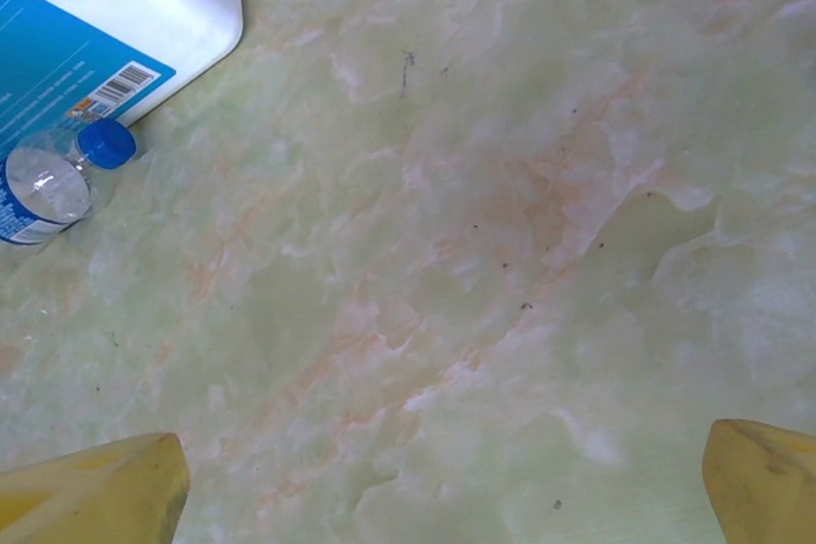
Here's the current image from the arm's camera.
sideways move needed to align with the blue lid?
Left by 0.215 m

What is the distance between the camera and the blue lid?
Approx. 0.336 m

